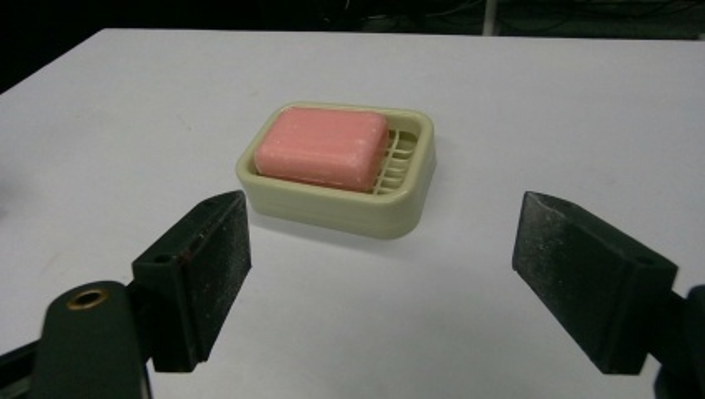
How long is the pink soap bar at pixel (325, 145) at its longest point? No need to be exact. Spell it out.

eight centimetres

